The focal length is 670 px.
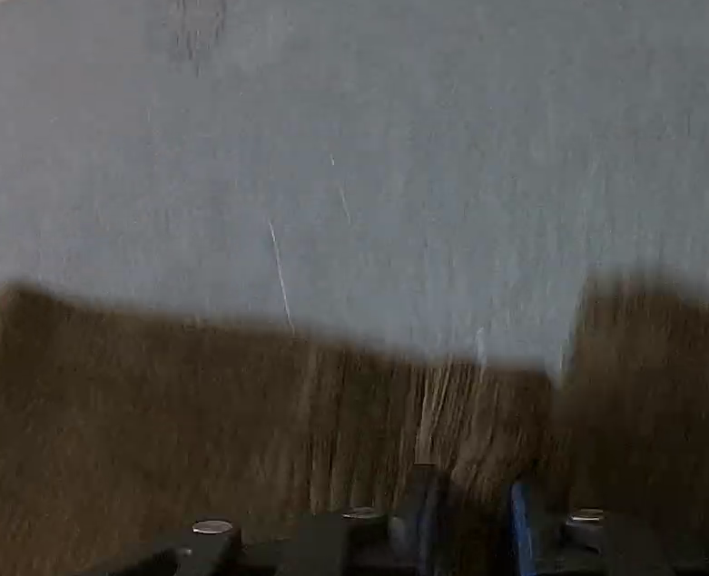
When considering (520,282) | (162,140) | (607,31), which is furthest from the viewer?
(162,140)

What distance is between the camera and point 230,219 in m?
0.304

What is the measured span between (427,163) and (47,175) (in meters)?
0.247

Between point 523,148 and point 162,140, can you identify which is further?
point 162,140

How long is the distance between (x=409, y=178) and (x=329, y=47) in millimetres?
116

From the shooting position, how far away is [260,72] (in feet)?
1.167

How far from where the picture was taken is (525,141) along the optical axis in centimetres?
25.0

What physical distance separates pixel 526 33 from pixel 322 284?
144 millimetres

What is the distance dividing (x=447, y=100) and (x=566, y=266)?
4.05 inches

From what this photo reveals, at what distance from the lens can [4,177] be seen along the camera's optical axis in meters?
0.403

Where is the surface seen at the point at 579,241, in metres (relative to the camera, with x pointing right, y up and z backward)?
(0.073, 0.016, -0.216)

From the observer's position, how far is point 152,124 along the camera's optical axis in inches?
14.74

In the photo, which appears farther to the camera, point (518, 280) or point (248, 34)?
point (248, 34)

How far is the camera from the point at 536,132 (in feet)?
0.822

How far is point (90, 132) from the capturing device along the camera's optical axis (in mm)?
395

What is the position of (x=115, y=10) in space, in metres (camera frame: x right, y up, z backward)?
(-0.197, 0.221, -0.497)

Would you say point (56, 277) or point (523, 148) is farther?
point (56, 277)

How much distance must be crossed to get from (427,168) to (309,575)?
0.665 ft

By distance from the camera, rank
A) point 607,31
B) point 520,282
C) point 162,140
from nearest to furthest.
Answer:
point 520,282 → point 607,31 → point 162,140

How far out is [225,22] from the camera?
41.1cm

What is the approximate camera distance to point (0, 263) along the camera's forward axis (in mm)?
350

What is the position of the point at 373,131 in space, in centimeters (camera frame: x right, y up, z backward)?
(0.7, 6.7, -29.0)

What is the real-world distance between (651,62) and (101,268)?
0.863 ft
